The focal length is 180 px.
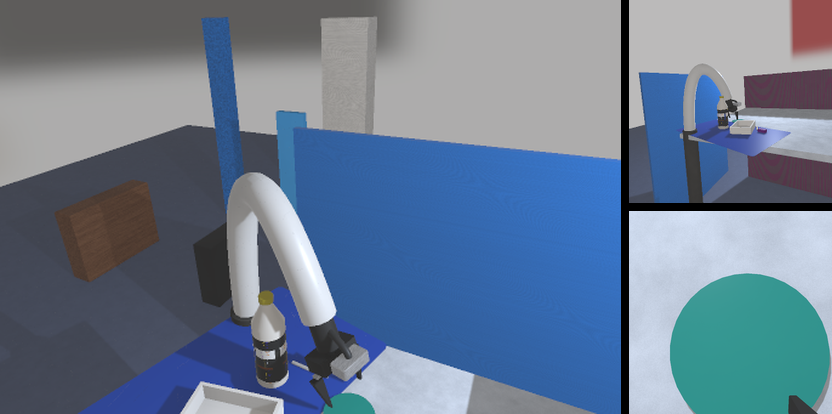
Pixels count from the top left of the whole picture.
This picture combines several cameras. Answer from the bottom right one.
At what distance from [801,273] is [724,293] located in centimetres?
5.7

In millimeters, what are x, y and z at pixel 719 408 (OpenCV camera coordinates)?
(-7, 59, 108)

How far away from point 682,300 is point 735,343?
0.162 feet

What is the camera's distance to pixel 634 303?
0.424 ft

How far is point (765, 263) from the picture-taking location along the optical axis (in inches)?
5.12

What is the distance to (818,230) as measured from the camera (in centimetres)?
13.3

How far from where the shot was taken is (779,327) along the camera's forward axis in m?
0.12

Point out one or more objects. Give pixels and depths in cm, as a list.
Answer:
- coaster (748, 347): 11.5 cm

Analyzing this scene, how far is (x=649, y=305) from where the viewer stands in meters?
0.13

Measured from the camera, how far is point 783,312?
0.12 metres

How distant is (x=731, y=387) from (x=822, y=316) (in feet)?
0.25

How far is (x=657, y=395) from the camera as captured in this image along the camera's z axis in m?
0.12

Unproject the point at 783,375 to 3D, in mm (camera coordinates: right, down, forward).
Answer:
(33, 39, 110)

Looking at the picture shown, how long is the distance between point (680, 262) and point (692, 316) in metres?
0.04

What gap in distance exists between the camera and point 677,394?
0.12 meters
